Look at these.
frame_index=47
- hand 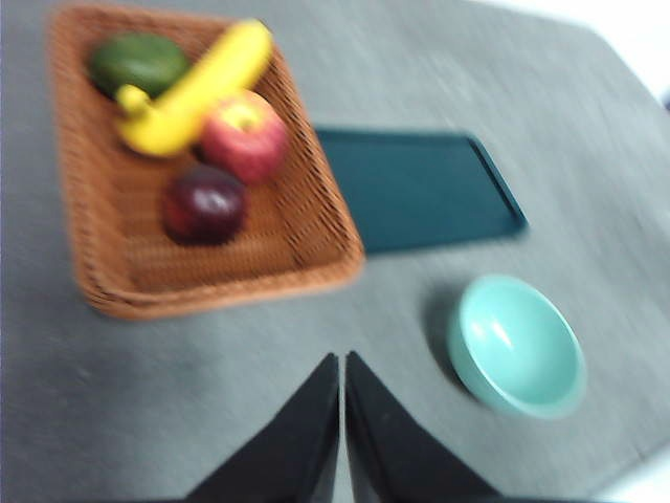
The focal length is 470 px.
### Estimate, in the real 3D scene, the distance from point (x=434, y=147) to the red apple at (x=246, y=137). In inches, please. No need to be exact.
roughly 11 inches

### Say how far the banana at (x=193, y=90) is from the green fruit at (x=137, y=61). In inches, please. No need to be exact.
roughly 2 inches

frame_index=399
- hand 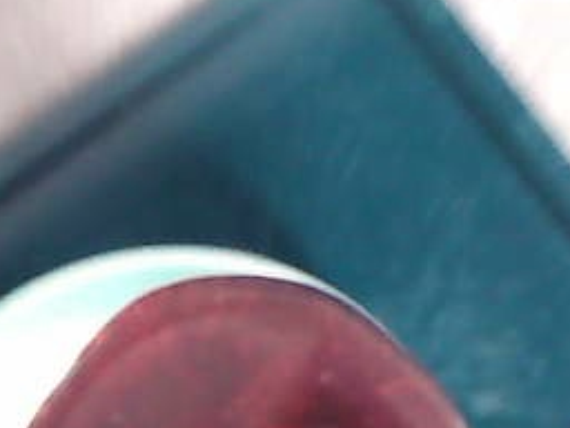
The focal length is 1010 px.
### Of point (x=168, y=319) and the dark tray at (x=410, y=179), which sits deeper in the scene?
the dark tray at (x=410, y=179)

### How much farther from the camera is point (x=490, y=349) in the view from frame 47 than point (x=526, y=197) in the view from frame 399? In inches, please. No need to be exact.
6 inches

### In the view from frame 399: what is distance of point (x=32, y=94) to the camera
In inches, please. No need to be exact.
roughly 11 inches

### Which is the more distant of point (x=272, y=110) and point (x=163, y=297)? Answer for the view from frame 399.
point (x=272, y=110)

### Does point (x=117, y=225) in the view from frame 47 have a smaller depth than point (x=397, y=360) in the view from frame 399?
no

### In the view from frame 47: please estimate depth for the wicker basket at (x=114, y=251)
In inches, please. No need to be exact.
roughly 13 inches

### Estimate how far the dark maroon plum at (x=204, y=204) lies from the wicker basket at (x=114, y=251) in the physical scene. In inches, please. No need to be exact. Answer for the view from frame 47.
roughly 3 inches

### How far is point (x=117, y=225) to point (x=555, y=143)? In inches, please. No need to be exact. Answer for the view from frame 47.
roughly 24 inches

